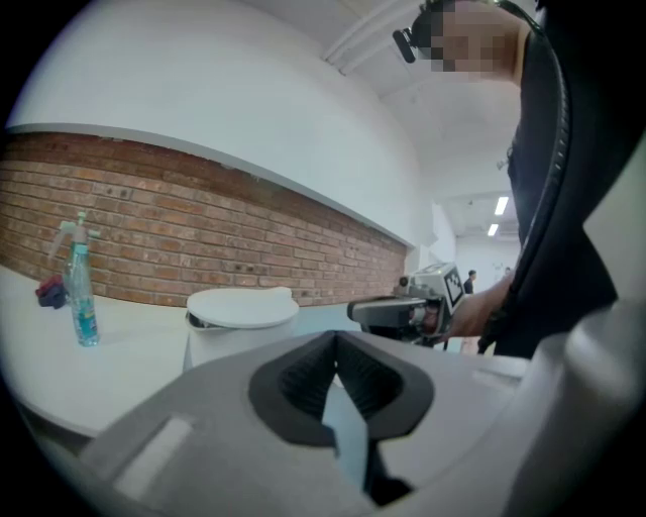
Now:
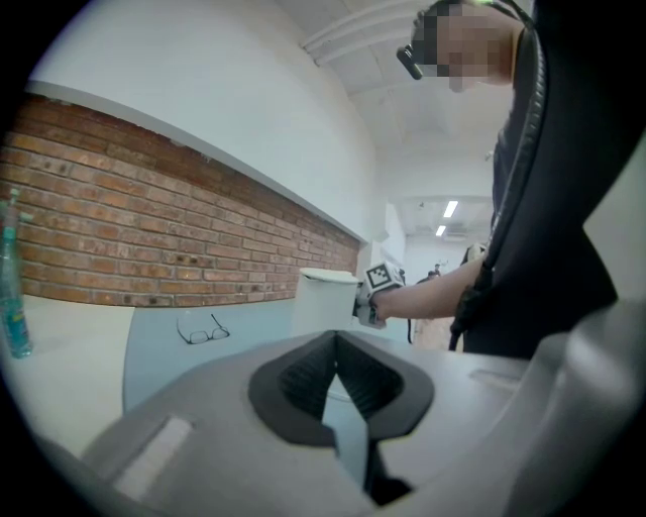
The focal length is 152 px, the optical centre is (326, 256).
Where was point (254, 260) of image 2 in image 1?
[304, 267]
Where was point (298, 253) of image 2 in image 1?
[344, 260]
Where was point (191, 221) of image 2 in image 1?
[247, 234]
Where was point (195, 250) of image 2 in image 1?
[251, 260]
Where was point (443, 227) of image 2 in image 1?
[495, 226]
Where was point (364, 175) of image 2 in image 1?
[406, 177]
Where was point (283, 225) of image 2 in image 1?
[329, 234]
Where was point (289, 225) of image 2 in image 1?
[335, 234]
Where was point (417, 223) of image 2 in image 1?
[467, 223]
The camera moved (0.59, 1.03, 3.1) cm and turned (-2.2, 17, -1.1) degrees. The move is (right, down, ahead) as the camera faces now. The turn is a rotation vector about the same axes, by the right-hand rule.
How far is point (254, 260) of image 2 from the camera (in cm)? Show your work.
Same point in image 1: (304, 267)
Lens distortion: small
Without the rotation = (304, 267) rotated by (2.2, -17, 1.1) degrees = (254, 261)
Parallax in y = 261 - 260 = 1 px, too small to triangulate
Estimated depth ~ 82.4 cm
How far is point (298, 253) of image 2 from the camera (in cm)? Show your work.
Same point in image 1: (344, 260)
Lens distortion: small
Without the rotation = (344, 260) rotated by (2.2, -17, 1.1) degrees = (298, 254)
Parallax in y = 254 - 253 = 1 px, too small to triangulate
Estimated depth ~ 113.0 cm
